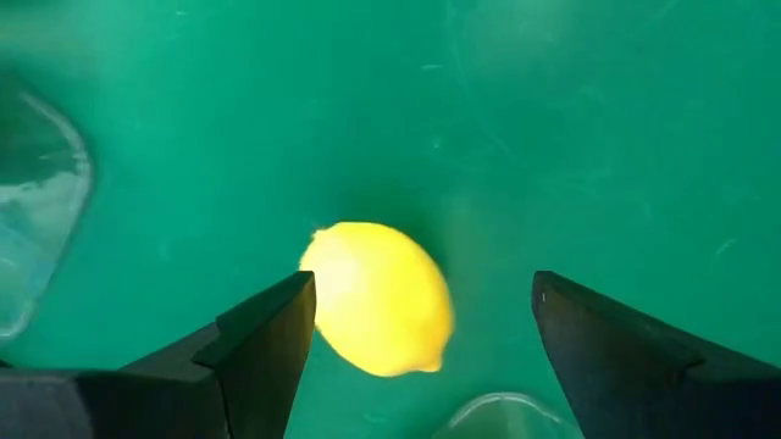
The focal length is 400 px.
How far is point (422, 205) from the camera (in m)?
0.172
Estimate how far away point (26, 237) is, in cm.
19.6
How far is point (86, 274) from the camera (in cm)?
20.0
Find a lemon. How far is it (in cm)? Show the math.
Pixel: (383, 316)
Opposite edges: (359, 222), (399, 373)
Apparent size = sqrt((399 - 359)^2 + (373 - 222)^2) = 156 px
Actual size ≈ 6.0 cm
Distance = focal length * actual size / apparent size = 400 * 6.0 / 156 = 15.4 cm
